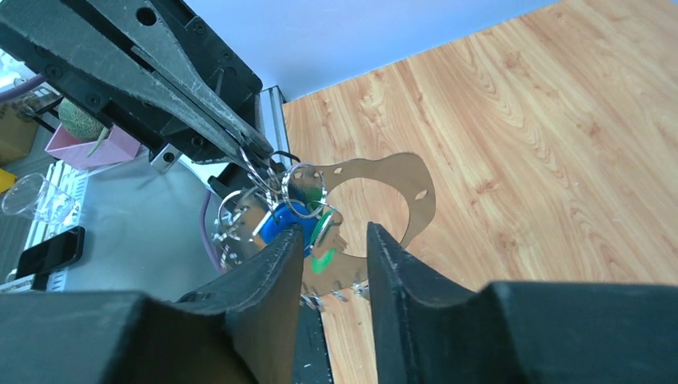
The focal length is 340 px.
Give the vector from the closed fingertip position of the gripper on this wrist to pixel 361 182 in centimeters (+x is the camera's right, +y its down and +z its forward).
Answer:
(4.9, -3.0, 41.7)

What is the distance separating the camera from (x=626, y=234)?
42.7cm

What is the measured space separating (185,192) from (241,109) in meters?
0.530

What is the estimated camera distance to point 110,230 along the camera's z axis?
66.5 centimetres

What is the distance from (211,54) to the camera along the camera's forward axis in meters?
0.181

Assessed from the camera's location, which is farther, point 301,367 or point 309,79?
point 309,79

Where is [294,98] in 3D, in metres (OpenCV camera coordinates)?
(-0.092, -0.207, 0.774)

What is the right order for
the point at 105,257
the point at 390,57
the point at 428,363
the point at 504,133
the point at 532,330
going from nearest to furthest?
the point at 532,330, the point at 428,363, the point at 504,133, the point at 105,257, the point at 390,57

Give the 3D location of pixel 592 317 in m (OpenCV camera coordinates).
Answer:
(0.024, 0.012, 0.032)

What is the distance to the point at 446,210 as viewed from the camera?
0.505 meters

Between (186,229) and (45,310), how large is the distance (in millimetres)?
632

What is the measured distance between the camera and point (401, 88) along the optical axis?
2.119 feet

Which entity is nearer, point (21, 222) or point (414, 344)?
point (414, 344)

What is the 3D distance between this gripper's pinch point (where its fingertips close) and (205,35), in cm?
12.1

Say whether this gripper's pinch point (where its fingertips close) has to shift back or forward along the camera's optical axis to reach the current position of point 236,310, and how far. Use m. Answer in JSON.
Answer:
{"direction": "back", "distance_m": 0.092}

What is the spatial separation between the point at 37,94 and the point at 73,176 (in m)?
0.662

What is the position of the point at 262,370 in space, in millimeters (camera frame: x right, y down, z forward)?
(-16, 40, 75)

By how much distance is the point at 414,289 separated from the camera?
7.6 centimetres

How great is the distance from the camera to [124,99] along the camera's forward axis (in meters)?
0.166

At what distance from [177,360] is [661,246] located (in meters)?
0.557

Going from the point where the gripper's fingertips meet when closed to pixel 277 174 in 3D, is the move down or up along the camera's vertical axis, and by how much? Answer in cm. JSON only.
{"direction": "up", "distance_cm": 2.5}

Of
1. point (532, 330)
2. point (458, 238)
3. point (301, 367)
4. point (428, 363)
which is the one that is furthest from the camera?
point (458, 238)

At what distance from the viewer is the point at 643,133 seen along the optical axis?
48.3 centimetres

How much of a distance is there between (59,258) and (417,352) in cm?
79.8

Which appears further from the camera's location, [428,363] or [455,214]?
[455,214]

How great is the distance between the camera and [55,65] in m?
0.154

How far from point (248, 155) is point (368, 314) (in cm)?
38.6
